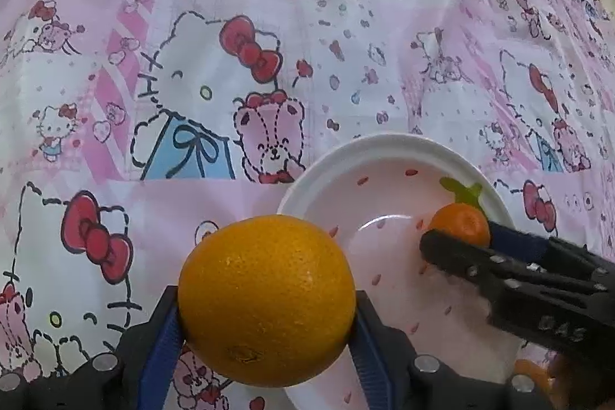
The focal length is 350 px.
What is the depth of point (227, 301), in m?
0.091
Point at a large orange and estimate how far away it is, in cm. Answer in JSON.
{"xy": [267, 295], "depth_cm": 9.0}
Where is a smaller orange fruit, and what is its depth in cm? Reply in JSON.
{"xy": [466, 222], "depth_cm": 19.2}
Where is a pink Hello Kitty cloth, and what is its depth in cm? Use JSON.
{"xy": [149, 38], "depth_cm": 20.6}
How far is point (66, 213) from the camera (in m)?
0.153
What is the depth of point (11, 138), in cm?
15.9
